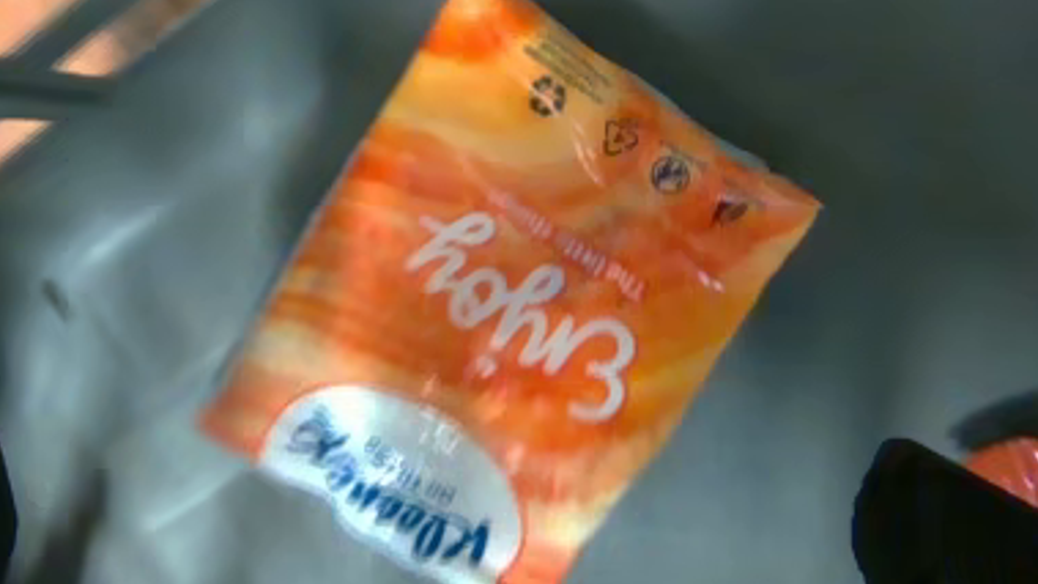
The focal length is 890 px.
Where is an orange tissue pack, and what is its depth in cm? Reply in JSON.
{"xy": [549, 239], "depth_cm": 10.6}
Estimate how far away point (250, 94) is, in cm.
13.8
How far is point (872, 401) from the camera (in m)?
0.134
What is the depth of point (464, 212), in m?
0.108
